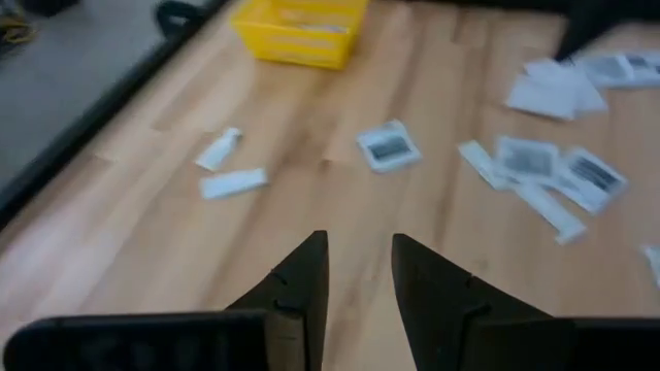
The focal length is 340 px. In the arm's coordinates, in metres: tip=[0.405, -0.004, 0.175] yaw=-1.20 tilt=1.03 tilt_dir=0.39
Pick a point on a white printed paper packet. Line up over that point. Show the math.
White printed paper packet: at (590, 181)
Where the gripper would land: (357, 359)
Offset right in the picture: about 0.214 m
Offset up in the picture: about 0.138 m
Picture right, in the arm's axes = (cos(yaw), sin(yaw)) = (cos(-1.20), sin(-1.20)) = (0.362, -0.932)
Picture up, in the arm's axes = (-sin(yaw), cos(yaw)) = (0.932, 0.362)
Move = offset right * picture right + offset up * picture up = 0.214 * (0.362, -0.932) + 0.138 * (0.932, 0.362) = (0.206, -0.149) m
Goal = tip + move = (0.405, -0.004) + (0.206, -0.149) = (0.611, -0.153) m
Distance to move = sqrt(0.206^2 + (-0.149)^2) = 0.254 m
Lined up before the move (within 0.02 m)? 0.254 >= 0.02, so no
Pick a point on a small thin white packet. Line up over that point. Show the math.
Small thin white packet: at (390, 150)
Where the gripper would land: (357, 359)
Offset right in the picture: about 0.042 m
Offset up in the picture: about 0.188 m
Picture right, in the arm's axes = (cos(yaw), sin(yaw)) = (cos(-1.20), sin(-1.20)) = (0.362, -0.932)
Picture up, in the arm's axes = (-sin(yaw), cos(yaw)) = (0.932, 0.362)
Move = offset right * picture right + offset up * picture up = 0.042 * (0.362, -0.932) + 0.188 * (0.932, 0.362) = (0.190, 0.029) m
Goal = tip + move = (0.405, -0.004) + (0.190, 0.029) = (0.595, 0.025) m
Distance to move = sqrt(0.190^2 + 0.029^2) = 0.192 m
Lined up before the move (within 0.02 m)? 0.192 >= 0.02, so no
